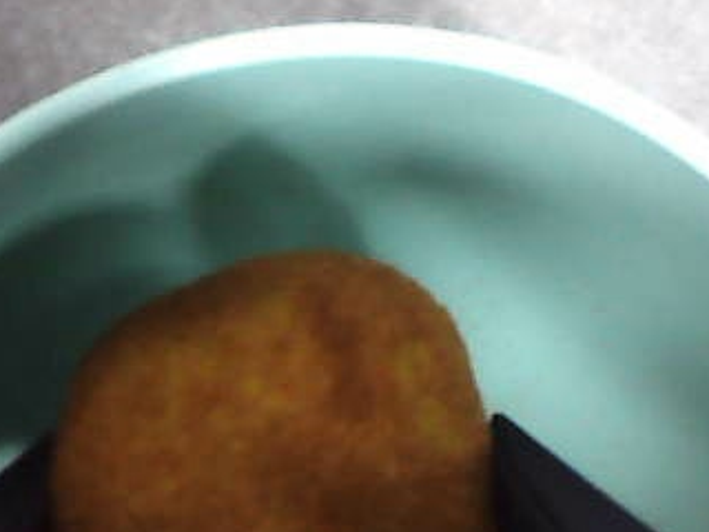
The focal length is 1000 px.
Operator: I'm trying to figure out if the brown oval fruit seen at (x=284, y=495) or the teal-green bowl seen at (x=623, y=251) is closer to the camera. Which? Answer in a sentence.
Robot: When the brown oval fruit seen at (x=284, y=495) and the teal-green bowl seen at (x=623, y=251) are compared by distance to the camera, the closer is the brown oval fruit.
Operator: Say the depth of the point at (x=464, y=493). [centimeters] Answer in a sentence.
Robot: From the lens, the point at (x=464, y=493) is about 10.1 centimeters away.
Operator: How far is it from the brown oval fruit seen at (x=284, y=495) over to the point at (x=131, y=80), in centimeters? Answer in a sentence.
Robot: Taking depth into account, the brown oval fruit seen at (x=284, y=495) and the point at (x=131, y=80) are 4.0 centimeters apart.
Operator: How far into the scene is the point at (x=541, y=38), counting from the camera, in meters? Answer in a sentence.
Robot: From where the picture was taken, the point at (x=541, y=38) is about 0.154 meters away.
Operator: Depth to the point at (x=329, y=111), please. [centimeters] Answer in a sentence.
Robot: The point at (x=329, y=111) has a depth from the camera of 10.9 centimeters.
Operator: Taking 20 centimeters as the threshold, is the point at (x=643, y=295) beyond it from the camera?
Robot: No
